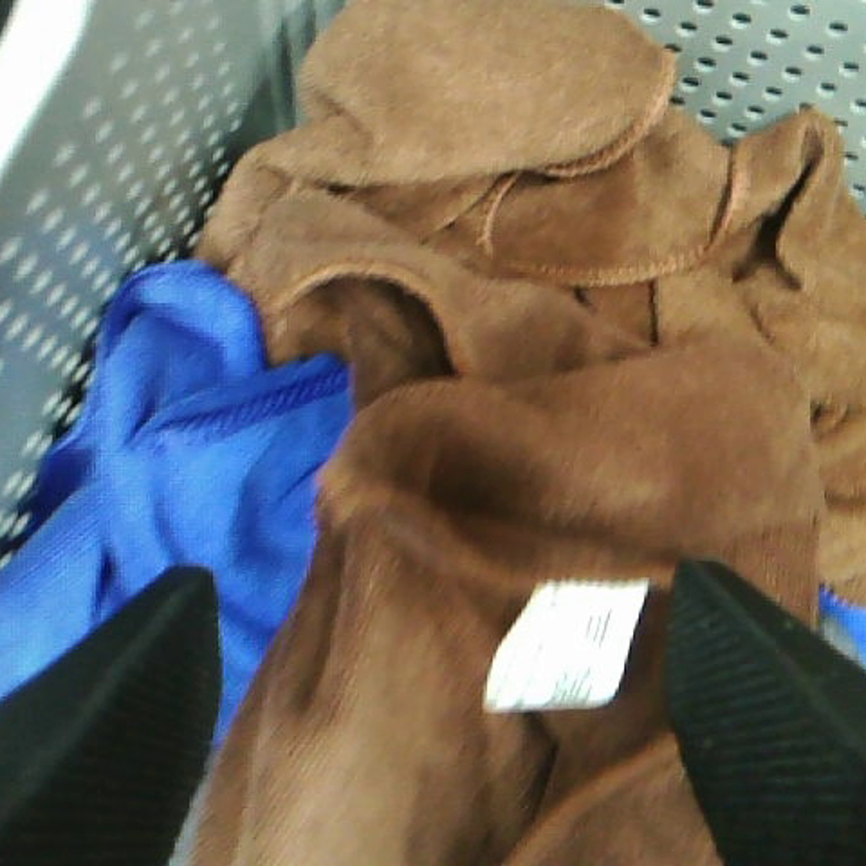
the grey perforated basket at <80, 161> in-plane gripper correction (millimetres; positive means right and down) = (-69, -53)
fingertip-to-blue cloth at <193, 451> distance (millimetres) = 103
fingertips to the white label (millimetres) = 67
